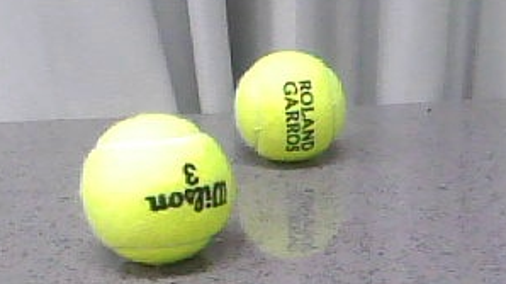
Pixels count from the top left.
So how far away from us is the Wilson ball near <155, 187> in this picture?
35 centimetres from the camera.
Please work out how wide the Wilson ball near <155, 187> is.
7 centimetres or so.
